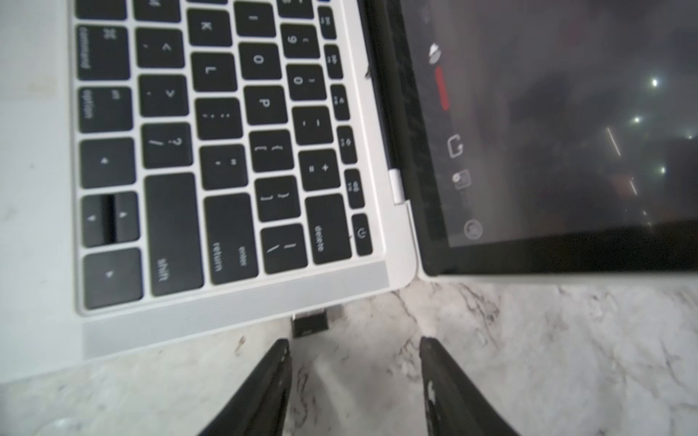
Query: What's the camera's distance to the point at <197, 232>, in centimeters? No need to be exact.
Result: Roughly 9 centimetres.
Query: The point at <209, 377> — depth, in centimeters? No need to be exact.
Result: 9 centimetres.
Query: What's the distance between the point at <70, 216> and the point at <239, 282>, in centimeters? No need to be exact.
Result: Straight line: 6 centimetres.
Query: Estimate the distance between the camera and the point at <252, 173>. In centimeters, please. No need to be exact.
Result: That's 10 centimetres.
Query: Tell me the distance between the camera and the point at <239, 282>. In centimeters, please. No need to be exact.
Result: Looks like 9 centimetres.
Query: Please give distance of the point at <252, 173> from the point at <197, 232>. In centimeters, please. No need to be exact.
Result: Roughly 3 centimetres.
